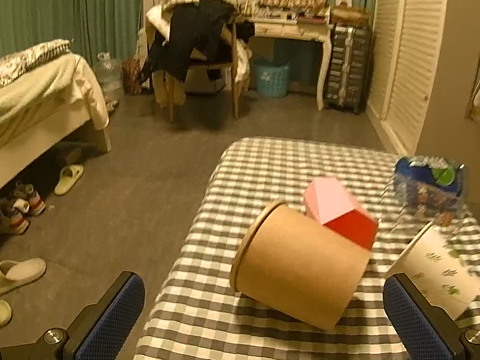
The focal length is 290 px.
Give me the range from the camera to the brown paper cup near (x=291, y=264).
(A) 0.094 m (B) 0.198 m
(B) 0.198 m
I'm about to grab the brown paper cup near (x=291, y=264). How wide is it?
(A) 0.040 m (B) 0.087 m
(B) 0.087 m
